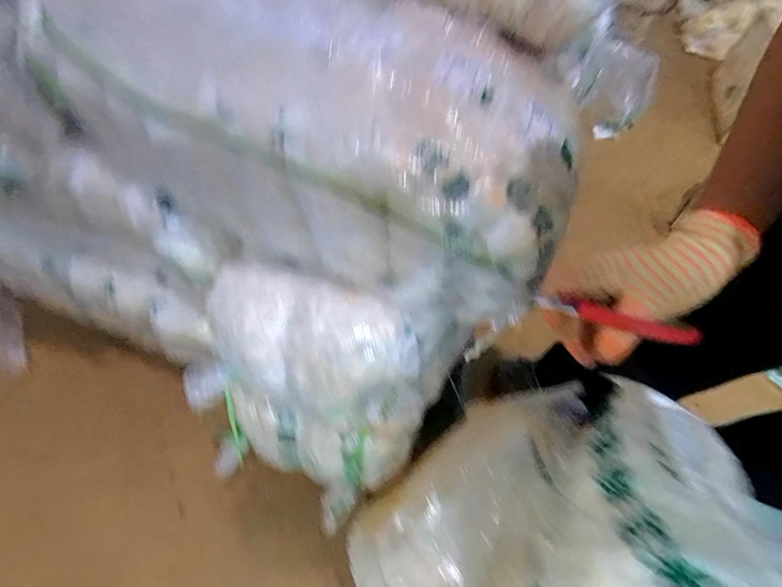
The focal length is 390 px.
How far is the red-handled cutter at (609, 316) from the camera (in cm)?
28.7
